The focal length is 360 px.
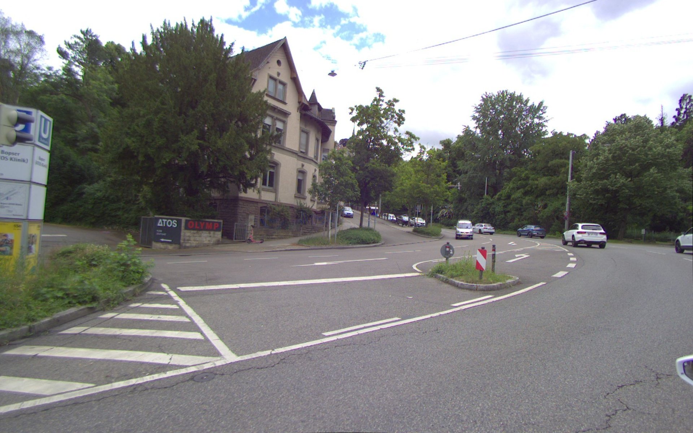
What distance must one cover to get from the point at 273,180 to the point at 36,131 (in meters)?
22.1

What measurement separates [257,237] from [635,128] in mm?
42818

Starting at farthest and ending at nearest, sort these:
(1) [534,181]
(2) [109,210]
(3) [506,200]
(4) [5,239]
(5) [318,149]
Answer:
(3) [506,200], (1) [534,181], (5) [318,149], (2) [109,210], (4) [5,239]

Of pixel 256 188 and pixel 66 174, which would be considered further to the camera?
pixel 66 174

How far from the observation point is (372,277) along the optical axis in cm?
965

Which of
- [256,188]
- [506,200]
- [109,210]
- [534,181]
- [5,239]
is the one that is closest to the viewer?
[5,239]

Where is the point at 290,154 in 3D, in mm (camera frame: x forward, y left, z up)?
(30855, 5107, 5389)

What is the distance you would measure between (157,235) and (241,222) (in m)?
5.81

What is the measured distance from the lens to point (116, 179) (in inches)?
1152

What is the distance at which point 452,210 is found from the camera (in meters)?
75.7

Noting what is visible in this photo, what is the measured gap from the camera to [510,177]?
192 feet

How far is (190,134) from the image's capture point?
1874 cm

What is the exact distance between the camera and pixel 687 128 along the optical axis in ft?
170

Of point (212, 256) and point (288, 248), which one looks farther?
point (288, 248)

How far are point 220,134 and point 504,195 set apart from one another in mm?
50764

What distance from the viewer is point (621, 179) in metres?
38.0

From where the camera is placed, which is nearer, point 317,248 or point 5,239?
point 5,239

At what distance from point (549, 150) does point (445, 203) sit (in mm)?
27343

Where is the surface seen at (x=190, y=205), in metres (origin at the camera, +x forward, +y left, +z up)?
(22.80, 10.18, 0.84)

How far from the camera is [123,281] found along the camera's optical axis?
747 centimetres

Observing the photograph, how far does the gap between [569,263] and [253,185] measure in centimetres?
1914

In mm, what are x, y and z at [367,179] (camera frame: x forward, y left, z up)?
(32189, -1715, 3446)

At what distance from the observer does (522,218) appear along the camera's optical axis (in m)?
53.0
